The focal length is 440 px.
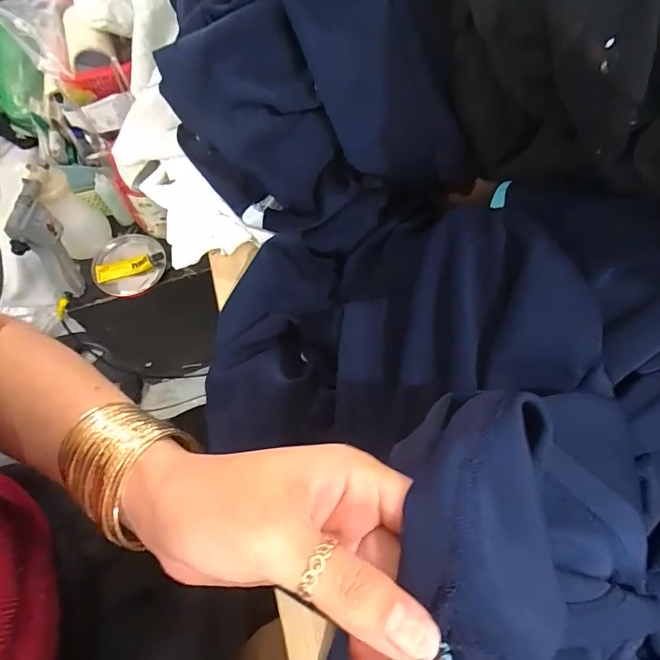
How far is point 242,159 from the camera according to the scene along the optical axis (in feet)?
1.343

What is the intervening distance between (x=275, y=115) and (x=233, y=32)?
0.070m

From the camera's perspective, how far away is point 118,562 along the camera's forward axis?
322 mm

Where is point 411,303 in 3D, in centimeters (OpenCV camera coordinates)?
(5.6, -1.9, 30.5)

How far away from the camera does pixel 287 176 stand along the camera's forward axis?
42.6cm

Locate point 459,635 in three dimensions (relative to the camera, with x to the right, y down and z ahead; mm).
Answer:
(36, 86, 123)

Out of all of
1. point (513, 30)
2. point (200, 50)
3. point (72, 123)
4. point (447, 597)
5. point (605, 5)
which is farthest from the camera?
point (72, 123)

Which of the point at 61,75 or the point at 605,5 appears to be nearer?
the point at 605,5

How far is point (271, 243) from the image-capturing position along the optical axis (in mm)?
428

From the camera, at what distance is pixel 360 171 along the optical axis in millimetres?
431

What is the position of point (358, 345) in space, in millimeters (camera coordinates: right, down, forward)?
(20, 10, 306)

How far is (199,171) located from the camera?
18.44 inches

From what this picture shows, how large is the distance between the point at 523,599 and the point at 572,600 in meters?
0.097

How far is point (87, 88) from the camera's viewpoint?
3.212 ft

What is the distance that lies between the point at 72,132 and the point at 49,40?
0.893 feet

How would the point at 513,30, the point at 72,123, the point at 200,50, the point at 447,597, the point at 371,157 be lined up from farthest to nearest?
1. the point at 72,123
2. the point at 371,157
3. the point at 200,50
4. the point at 513,30
5. the point at 447,597

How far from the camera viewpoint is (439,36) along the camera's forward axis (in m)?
0.367

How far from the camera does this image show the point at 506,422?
0.542 ft

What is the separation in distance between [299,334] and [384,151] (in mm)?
198

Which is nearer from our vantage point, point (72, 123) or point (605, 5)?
point (605, 5)

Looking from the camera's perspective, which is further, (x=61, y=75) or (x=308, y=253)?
(x=61, y=75)

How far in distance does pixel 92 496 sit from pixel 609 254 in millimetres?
314

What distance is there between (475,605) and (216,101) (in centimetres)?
41.9
